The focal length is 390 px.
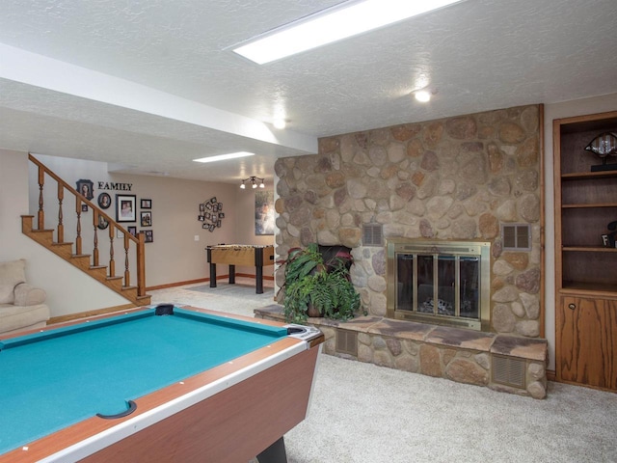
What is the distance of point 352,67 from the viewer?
2.53 metres

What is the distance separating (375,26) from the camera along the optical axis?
1.99 meters

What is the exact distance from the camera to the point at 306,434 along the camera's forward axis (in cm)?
248

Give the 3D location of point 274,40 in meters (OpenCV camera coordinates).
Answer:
(-0.19, -1.07, 2.16)

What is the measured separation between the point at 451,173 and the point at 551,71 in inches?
51.6

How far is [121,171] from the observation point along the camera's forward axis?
6855mm

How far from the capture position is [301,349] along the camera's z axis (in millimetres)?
1776

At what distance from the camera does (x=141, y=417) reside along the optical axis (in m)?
1.12

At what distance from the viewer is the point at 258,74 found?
263 cm

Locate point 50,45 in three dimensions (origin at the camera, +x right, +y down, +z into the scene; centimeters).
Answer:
(-144, -104, 216)

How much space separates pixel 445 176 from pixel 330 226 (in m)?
1.46

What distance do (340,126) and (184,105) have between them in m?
1.70

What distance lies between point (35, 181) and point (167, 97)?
4.33 metres

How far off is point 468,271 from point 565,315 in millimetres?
871

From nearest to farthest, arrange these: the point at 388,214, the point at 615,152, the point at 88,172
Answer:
the point at 615,152 → the point at 388,214 → the point at 88,172

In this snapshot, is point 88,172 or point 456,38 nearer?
point 456,38

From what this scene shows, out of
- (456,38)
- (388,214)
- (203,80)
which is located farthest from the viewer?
(388,214)

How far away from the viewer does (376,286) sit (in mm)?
4320

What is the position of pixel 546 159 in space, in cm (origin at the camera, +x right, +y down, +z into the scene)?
(209, -63, 340)

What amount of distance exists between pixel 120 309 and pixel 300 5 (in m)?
5.56

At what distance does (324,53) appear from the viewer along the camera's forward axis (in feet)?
7.57

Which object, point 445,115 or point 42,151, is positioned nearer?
point 445,115

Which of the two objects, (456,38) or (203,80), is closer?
(456,38)
